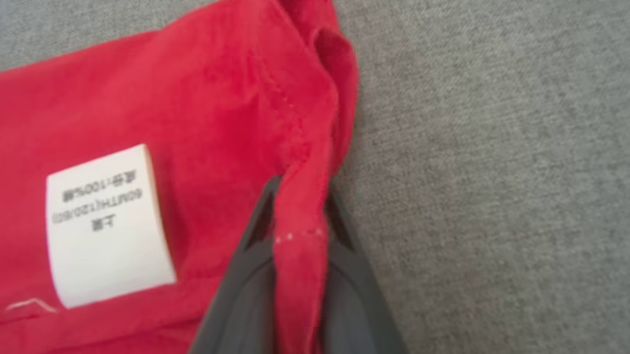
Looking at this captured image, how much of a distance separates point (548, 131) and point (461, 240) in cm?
3.3

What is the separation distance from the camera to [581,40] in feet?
0.335

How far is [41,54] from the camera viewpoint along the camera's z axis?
14.4cm

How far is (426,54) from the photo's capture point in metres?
0.110

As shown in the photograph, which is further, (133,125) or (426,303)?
(133,125)

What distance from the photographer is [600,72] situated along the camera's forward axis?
0.321ft

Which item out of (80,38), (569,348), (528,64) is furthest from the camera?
(80,38)

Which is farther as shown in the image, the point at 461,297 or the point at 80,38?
the point at 80,38

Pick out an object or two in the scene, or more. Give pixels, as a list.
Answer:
- red hem [301, 162]

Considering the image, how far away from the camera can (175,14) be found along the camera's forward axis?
0.447 ft

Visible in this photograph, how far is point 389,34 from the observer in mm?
114

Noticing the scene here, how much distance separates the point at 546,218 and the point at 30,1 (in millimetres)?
193

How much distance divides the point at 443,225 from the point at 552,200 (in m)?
0.024

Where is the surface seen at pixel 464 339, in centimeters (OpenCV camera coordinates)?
(3.1, 3.3, 8.5)

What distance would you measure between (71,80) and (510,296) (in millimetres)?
132

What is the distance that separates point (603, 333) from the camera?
80 millimetres

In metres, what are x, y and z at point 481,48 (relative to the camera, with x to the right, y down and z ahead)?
(0.043, -0.033, 0.107)

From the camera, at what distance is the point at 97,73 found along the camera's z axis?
124mm
